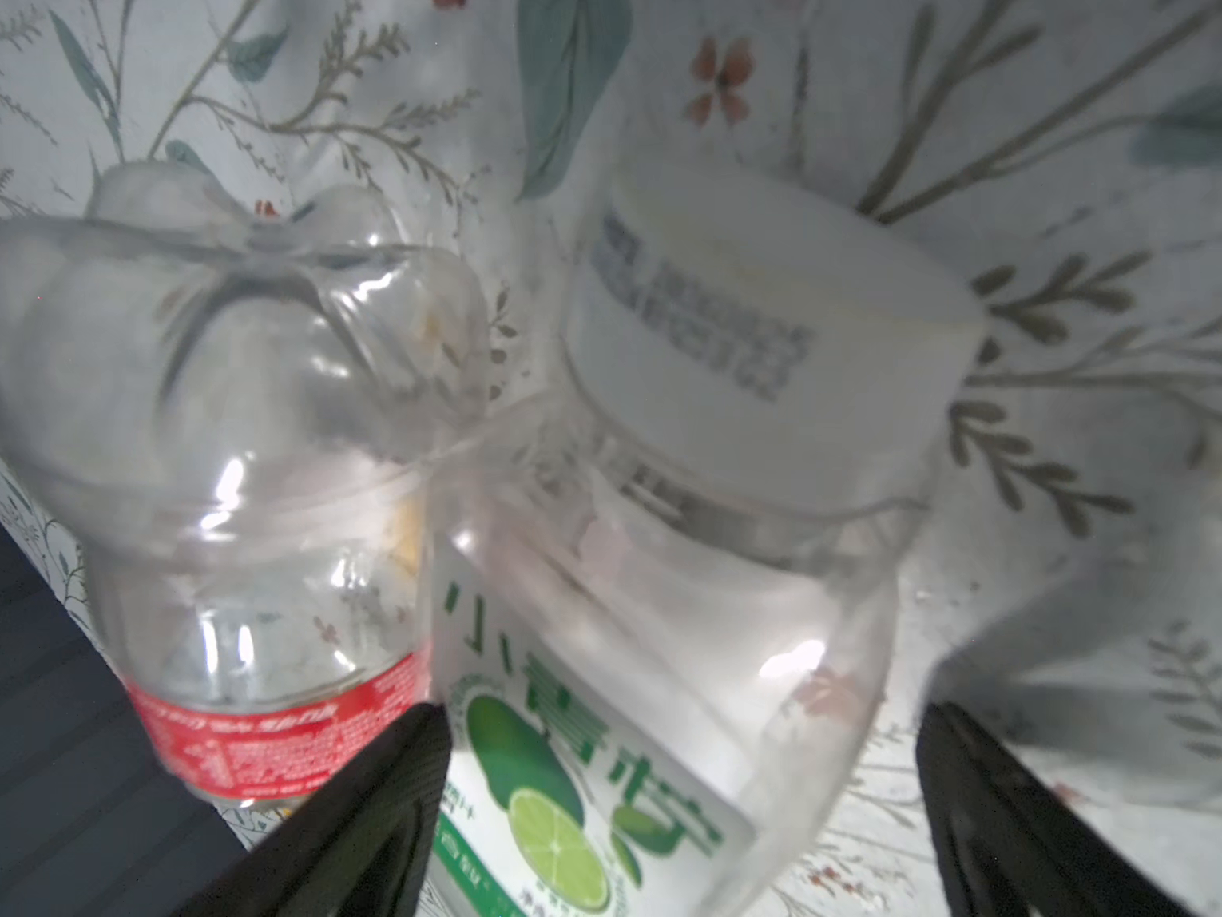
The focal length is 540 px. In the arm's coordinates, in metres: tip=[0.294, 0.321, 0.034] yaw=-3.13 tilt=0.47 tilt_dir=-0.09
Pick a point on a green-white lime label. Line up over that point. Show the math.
Green-white lime label: pixel (578, 825)
Spot straight below the gripper: (680, 733)
Gap right in the image: about -0.009 m
Gap up in the image: about -0.005 m
Image right, in the arm's axes = (cos(yaw), sin(yaw)) = (cos(-3.13), sin(-3.13)) = (-1.000, -0.012)
Image up, in the arm's axes = (-sin(yaw), cos(yaw)) = (0.012, -1.000)
Move = gap right * image right + gap up * image up = -0.009 * (-1.000, -0.012) + (-0.005) * (0.012, -1.000) = (0.009, 0.005) m
Target = tip + move = (0.294, 0.321) + (0.009, 0.005) = (0.303, 0.326) m
Length of the move = sqrt(0.009^2 + 0.005^2) = 0.010 m
Already lined up (within 0.02 m)? 0.010 < 0.02, so yes
